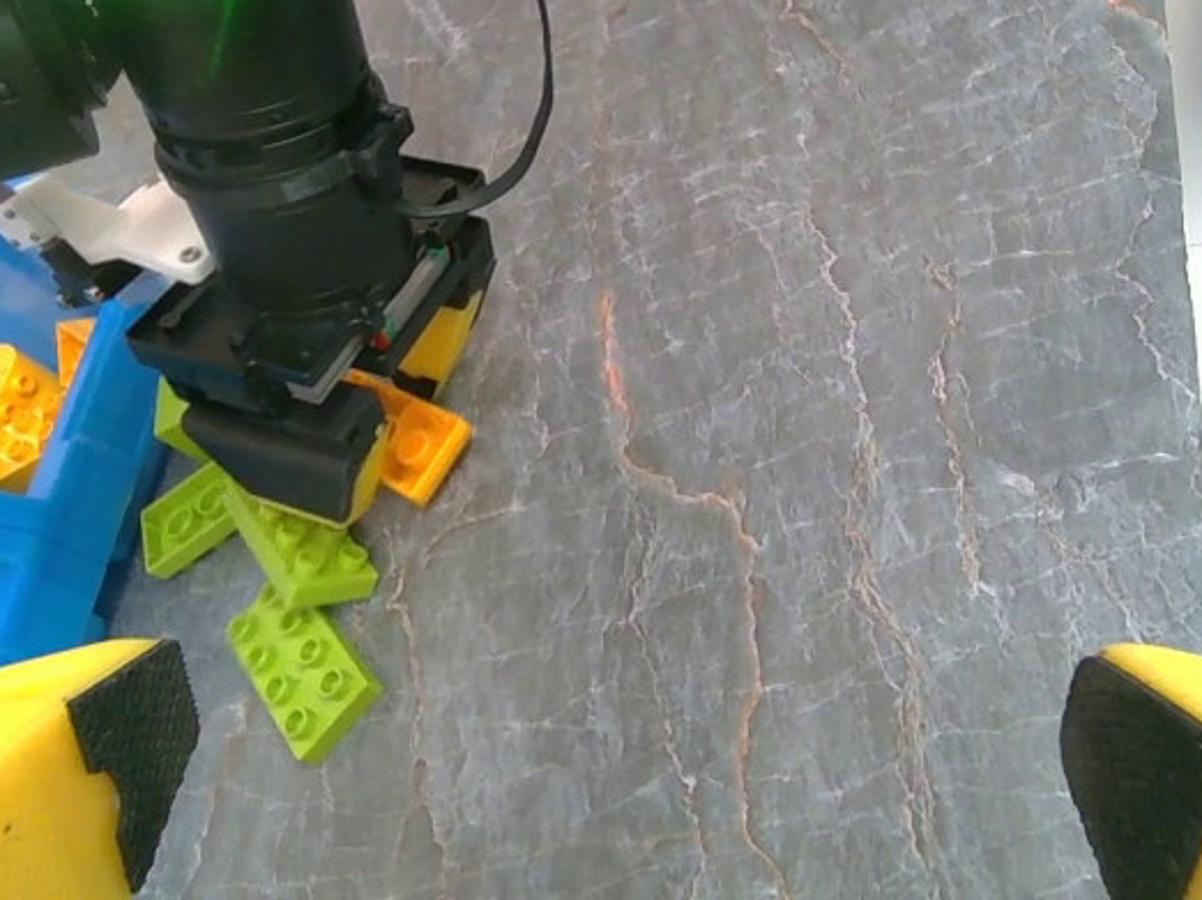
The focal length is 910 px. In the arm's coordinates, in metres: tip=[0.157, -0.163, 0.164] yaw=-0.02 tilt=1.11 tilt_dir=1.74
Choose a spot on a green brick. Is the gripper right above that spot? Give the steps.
Green brick: pixel (314, 565)
Spot straight below the gripper: (885, 855)
Error right in the picture ~ -0.170 m
Error up in the picture ~ 0.092 m
Picture right, in the arm's axes = (cos(yaw), sin(yaw)) = (cos(-0.02), sin(-0.02)) = (1.000, -0.020)
Picture up, in the arm's axes = (-sin(yaw), cos(yaw)) = (0.020, 1.000)
Move = error right * picture right + error up * picture up = -0.170 * (1.000, -0.020) + 0.092 * (0.020, 1.000) = (-0.168, 0.095) m
New position = tip + move = (0.157, -0.163) + (-0.168, 0.095) = (-0.011, -0.068) m
Distance to move = sqrt((-0.168)**2 + 0.095**2) = 0.193 m
Lined up (within 0.02 m)? 0.193 >= 0.02, so no
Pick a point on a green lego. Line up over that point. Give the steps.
Green lego: pixel (314, 682)
Spot straight below the gripper: (885, 855)
Error right in the picture ~ -0.174 m
Error up in the picture ~ 0.057 m
Picture right, in the arm's axes = (cos(yaw), sin(yaw)) = (cos(-0.02), sin(-0.02)) = (1.000, -0.020)
Picture up, in the arm's axes = (-sin(yaw), cos(yaw)) = (0.020, 1.000)
Move = error right * picture right + error up * picture up = -0.174 * (1.000, -0.020) + 0.057 * (0.020, 1.000) = (-0.173, 0.060) m
New position = tip + move = (0.157, -0.163) + (-0.173, 0.060) = (-0.016, -0.103) m
Distance to move = sqrt((-0.173)**2 + 0.060**2) = 0.183 m
Lined up already (within 0.02 m)? 0.183 >= 0.02, so no
